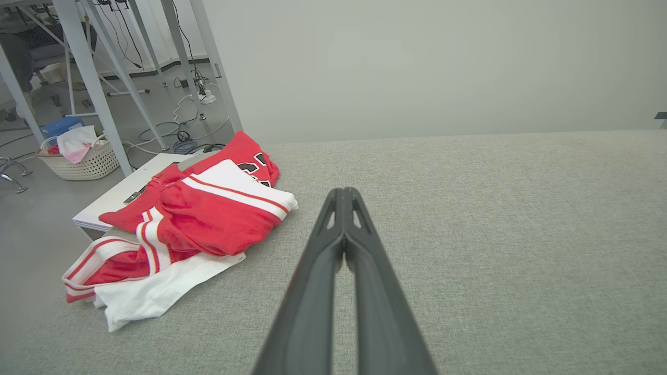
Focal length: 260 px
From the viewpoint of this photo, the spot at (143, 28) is 192cm away.
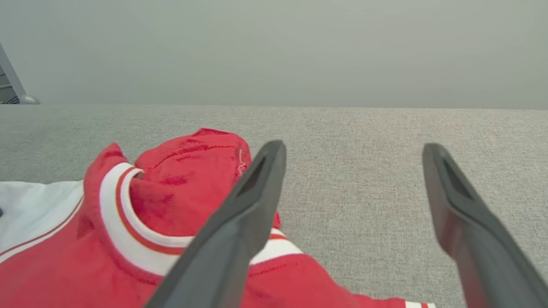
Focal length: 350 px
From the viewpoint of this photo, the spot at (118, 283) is 18cm away.
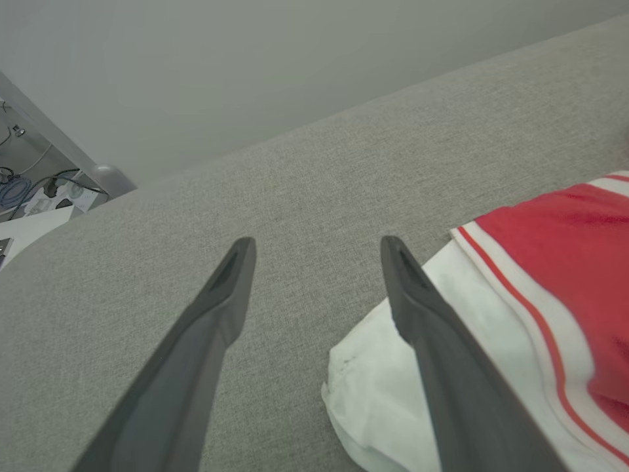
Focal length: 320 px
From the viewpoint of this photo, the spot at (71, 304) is 23cm away.
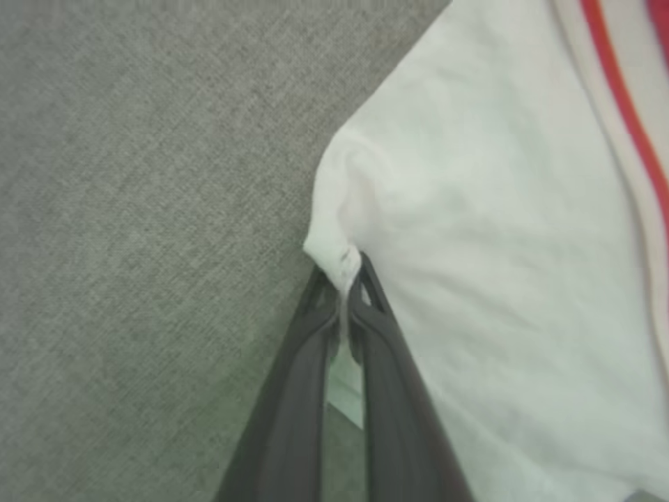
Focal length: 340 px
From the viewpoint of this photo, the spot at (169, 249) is 10cm away.
